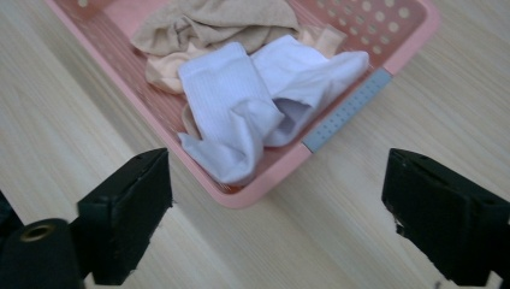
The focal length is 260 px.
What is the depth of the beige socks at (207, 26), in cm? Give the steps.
Actual size: about 16.6 cm
Edges: (137, 29), (297, 23)
Apparent size = sqrt((297 - 137)^2 + (29 - 23)^2) = 160 px
Distance from the camera = focal length * actual size / apparent size = 260 * 16.6 / 160 = 27.0 cm
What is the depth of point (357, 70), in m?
0.23
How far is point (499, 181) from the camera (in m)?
0.24
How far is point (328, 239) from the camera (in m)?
0.23
